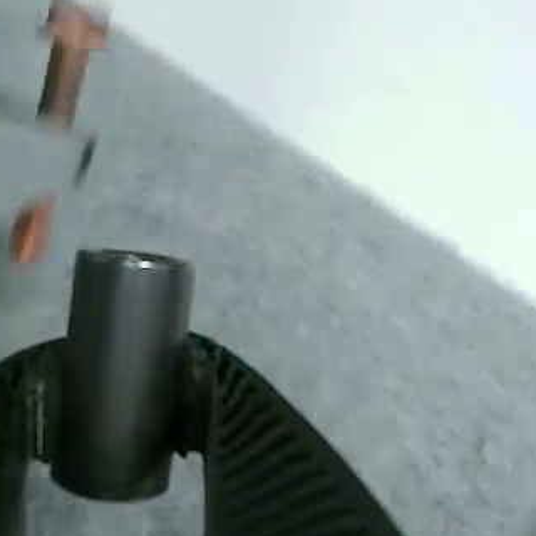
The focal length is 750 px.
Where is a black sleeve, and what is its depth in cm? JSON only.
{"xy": [118, 360], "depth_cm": 11.6}
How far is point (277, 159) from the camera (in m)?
0.51
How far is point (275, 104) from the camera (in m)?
0.55
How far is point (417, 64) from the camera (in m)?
0.48
